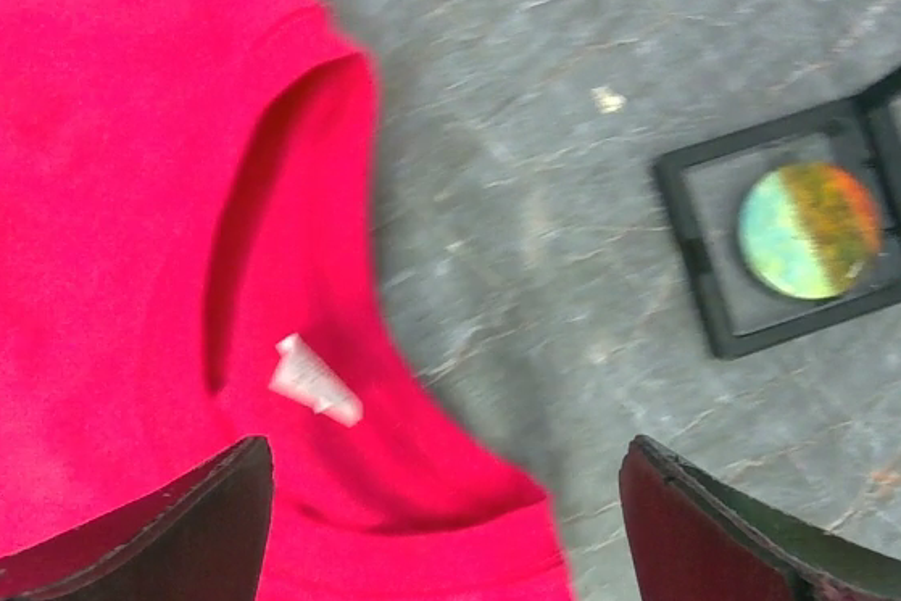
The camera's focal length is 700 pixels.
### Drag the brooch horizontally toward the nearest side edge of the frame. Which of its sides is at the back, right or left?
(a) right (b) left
(b)

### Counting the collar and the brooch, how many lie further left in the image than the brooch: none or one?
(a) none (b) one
(b)

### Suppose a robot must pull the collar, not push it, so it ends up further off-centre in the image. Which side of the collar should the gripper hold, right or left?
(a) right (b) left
(b)

